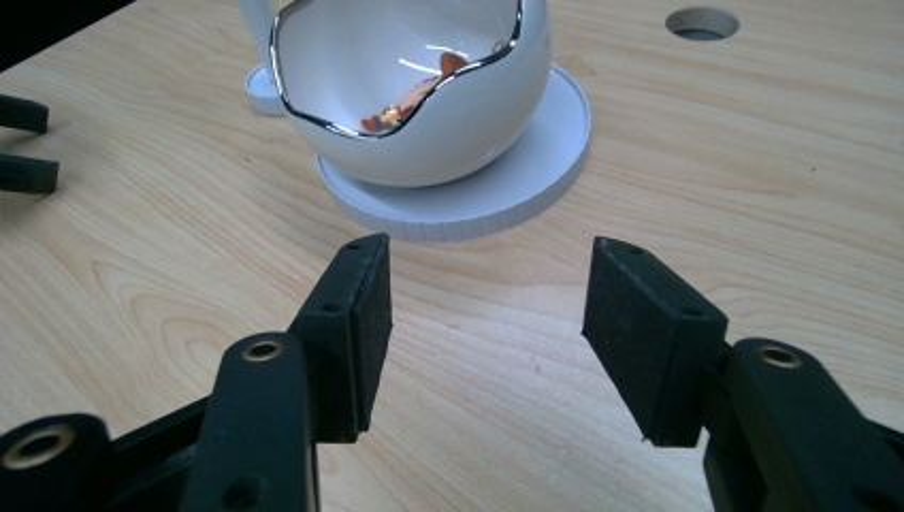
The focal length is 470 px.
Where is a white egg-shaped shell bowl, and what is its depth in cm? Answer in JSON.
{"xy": [357, 48], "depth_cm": 26.4}
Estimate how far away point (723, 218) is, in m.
0.231
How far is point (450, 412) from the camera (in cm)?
19.1
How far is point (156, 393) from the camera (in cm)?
21.4
